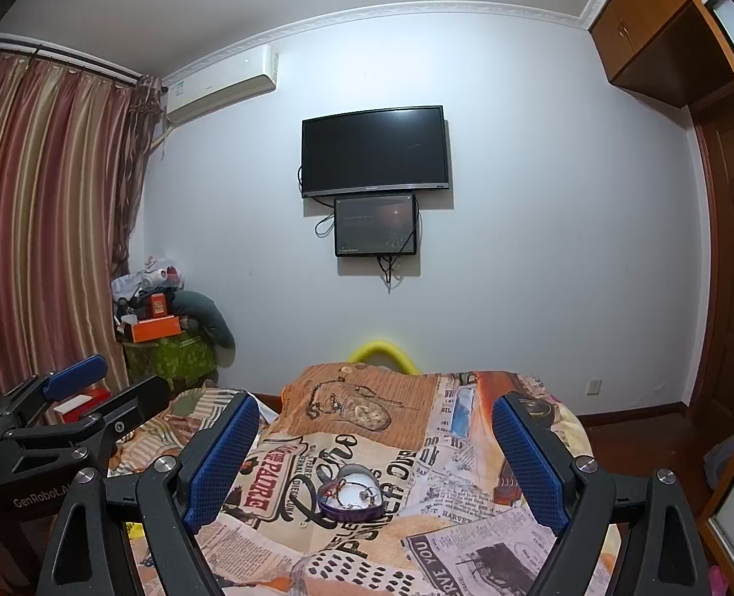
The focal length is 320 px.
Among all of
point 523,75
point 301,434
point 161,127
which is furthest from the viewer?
point 161,127

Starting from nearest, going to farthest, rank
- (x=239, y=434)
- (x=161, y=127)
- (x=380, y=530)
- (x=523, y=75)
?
(x=239, y=434), (x=380, y=530), (x=523, y=75), (x=161, y=127)

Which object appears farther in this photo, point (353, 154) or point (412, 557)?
point (353, 154)

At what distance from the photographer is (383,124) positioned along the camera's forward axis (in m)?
1.420

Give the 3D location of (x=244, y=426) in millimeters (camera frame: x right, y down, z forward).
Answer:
(-44, 45, 99)

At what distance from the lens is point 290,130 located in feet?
5.225

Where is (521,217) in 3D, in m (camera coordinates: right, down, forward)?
(0.759, -0.408, 1.405)

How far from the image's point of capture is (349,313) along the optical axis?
1654 millimetres

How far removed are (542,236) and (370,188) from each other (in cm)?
88.6

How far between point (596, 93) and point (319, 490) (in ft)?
7.171

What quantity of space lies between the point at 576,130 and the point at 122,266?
2.944 m

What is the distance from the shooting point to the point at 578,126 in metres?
1.253

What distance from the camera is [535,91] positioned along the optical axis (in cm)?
127.6

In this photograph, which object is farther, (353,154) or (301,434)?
(353,154)

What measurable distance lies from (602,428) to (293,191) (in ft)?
7.467

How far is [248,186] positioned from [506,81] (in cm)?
157.6

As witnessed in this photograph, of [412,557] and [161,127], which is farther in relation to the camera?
[161,127]

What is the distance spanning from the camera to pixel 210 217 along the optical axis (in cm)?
176.6

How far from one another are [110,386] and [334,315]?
56.99 inches

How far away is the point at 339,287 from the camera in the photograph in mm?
1649

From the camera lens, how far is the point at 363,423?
72.6 cm

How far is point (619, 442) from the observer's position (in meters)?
1.228

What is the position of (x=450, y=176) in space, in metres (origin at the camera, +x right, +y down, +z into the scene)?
(0.408, -0.604, 1.452)
